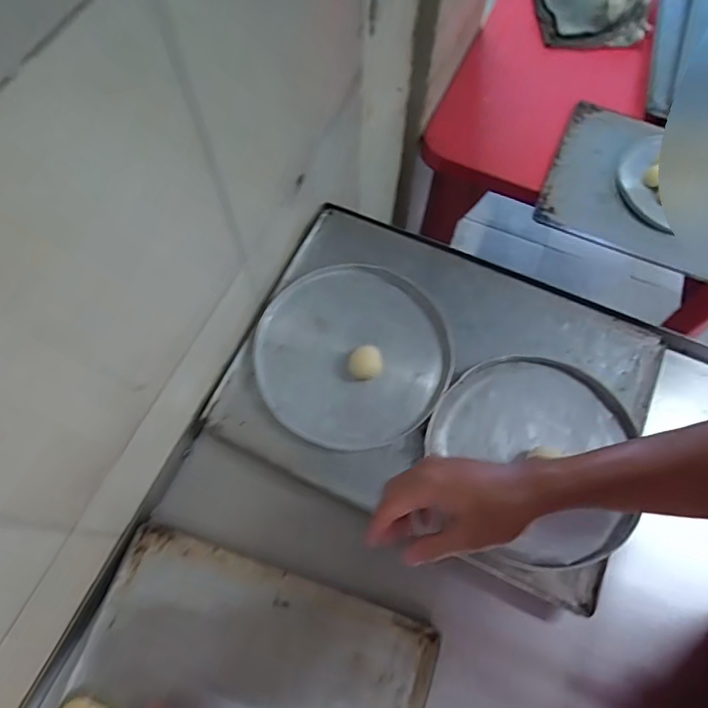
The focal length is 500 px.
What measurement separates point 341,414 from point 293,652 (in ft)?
0.794

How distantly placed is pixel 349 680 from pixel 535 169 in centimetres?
137.2

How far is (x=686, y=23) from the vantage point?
3.527 feet

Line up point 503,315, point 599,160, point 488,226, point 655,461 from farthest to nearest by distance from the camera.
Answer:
1. point 488,226
2. point 599,160
3. point 503,315
4. point 655,461

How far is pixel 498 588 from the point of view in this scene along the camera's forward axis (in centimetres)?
52.8

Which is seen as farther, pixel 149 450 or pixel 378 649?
pixel 149 450

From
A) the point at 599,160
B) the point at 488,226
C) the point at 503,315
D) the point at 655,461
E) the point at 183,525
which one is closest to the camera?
the point at 655,461

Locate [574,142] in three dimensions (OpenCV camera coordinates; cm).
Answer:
(42.4, -40.7, 97.1)

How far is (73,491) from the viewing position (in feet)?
1.337

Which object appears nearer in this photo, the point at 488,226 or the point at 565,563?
the point at 565,563

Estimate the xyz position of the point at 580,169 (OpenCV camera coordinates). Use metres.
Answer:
(0.439, -0.358, 0.978)

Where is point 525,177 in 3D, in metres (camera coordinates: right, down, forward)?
(0.499, -0.513, 1.463)

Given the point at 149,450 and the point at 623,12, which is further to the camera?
the point at 623,12

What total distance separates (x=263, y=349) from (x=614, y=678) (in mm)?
499

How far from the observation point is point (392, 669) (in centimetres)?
48.6

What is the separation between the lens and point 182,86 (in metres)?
0.337

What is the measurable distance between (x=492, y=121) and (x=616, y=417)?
0.957 meters

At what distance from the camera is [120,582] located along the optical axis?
516mm

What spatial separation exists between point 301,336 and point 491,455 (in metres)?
0.257

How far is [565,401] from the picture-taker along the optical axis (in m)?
0.573

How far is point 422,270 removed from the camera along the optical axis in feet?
2.069

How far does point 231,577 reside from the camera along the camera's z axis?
0.518 metres

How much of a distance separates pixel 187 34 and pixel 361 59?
217 mm
